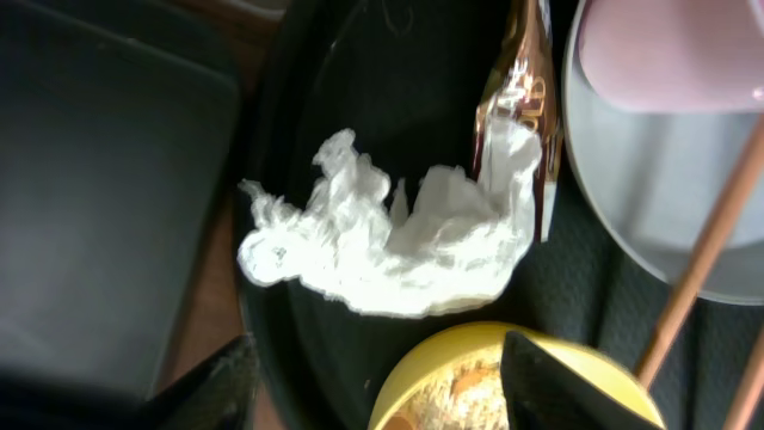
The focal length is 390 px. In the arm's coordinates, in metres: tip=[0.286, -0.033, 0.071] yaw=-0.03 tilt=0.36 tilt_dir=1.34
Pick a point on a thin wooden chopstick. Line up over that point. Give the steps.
Thin wooden chopstick: pixel (672, 314)
Where the gripper would land: (371, 299)
Offset right in the picture ≈ 0.136 m
Offset up in the picture ≈ -0.017 m
Picture right, in the arm's axes = (cos(yaw), sin(yaw)) = (cos(-0.03), sin(-0.03)) = (1.000, -0.030)
Picture up, in the arm's axes = (-sin(yaw), cos(yaw)) = (0.030, 1.000)
Move = offset right × picture right + offset up × picture up = 0.136 × (1.000, -0.030) + (-0.017) × (0.030, 1.000) = (0.135, -0.021) m
New position = tip + move = (0.286, -0.033) + (0.135, -0.021) = (0.421, -0.054) m
Length of the move = √(0.135² + (-0.021)²) = 0.137 m
Lined up to begin with (within 0.02 m)? 0.137 ≥ 0.02, so no
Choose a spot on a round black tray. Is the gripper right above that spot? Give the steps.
Round black tray: pixel (380, 66)
Where the gripper would land: (371, 299)
Offset right in the picture ≈ 0.005 m
Offset up in the picture ≈ 0.089 m
Picture right, in the arm's axes = (cos(yaw), sin(yaw)) = (cos(-0.03), sin(-0.03)) = (1.000, -0.030)
Picture up, in the arm's axes = (-sin(yaw), cos(yaw)) = (0.030, 1.000)
Move = offset right × picture right + offset up × picture up = 0.005 × (1.000, -0.030) + 0.089 × (0.030, 1.000) = (0.008, 0.089) m
New position = tip + move = (0.286, -0.033) + (0.008, 0.089) = (0.294, 0.056) m
Length of the move = √(0.008² + 0.089²) = 0.089 m
Lined up (within 0.02 m)? 0.089 ≥ 0.02, so no
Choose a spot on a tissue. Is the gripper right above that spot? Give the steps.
Tissue: pixel (414, 264)
Where the gripper would land: (371, 299)
Offset right in the picture ≈ 0.015 m
Offset up in the picture ≈ 0.013 m
Picture right, in the arm's axes = (cos(yaw), sin(yaw)) = (cos(-0.03), sin(-0.03)) = (1.000, -0.030)
Picture up, in the arm's axes = (-sin(yaw), cos(yaw)) = (0.030, 1.000)
Move = offset right × picture right + offset up × picture up = 0.015 × (1.000, -0.030) + 0.013 × (0.030, 1.000) = (0.015, 0.013) m
New position = tip + move = (0.286, -0.033) + (0.015, 0.013) = (0.301, -0.020) m
Length of the move = √(0.015² + 0.013²) = 0.01985 m
Lined up (within 0.02 m)? 0.01985 < 0.02, so yes
